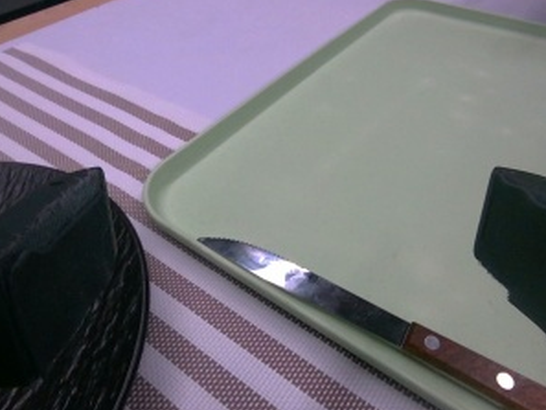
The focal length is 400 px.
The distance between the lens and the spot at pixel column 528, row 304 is 7.8 cm.
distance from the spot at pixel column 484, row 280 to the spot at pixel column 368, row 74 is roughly 19.9 cm
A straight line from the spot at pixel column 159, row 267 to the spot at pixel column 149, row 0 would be 38.0 cm long.
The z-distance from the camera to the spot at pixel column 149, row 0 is 45.6 cm.
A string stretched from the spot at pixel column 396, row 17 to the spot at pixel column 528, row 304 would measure 40.4 cm.
